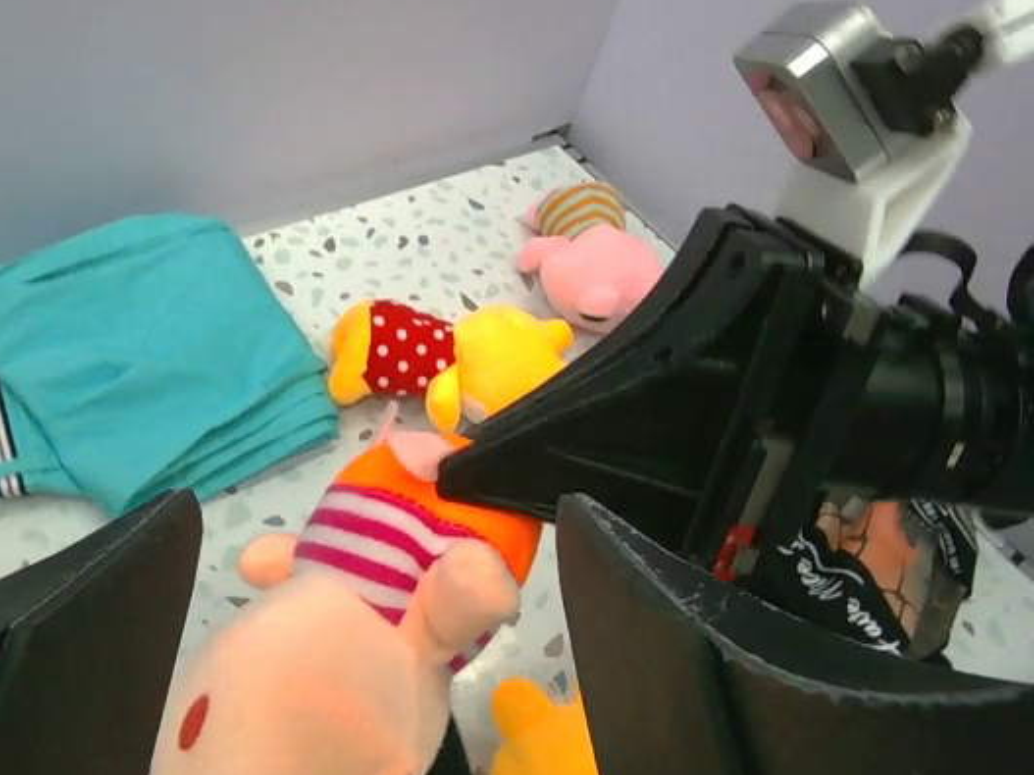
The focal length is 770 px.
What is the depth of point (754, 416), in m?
0.212
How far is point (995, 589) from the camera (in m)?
0.640
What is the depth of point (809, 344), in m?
0.209
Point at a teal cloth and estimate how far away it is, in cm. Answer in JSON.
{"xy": [146, 367], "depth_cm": 55.9}
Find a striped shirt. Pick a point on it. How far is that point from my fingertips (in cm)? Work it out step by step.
Where the fingertips would meet: pixel (376, 509), depth ≈ 14.8 cm
Striped shirt: pixel (369, 534), depth ≈ 23.8 cm
Forward = object depth - fingertip depth = 23.8 - 14.8 = 9.0 cm
Right of the fingertips ≈ -0.7 cm
Down from the fingertips ≈ 2.3 cm
Straight-line distance = sqrt(forward^2 + right^2 + down^2) = sqrt(9.0^2 + (-0.7)^2 + 2.3^2) = 9.3 cm
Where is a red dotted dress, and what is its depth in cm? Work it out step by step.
Pixel: (413, 342)
Opposite edges: (370, 346), (454, 354)
Size in the image = sqrt((454 - 370)^2 + (354 - 346)^2) = 84 px
Real size ≈ 6.7 cm
Distance from the camera = focal length * real size / size in the image = 770 * 6.7 / 84 = 61.4 cm
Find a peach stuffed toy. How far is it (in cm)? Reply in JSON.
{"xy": [595, 267], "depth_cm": 68.6}
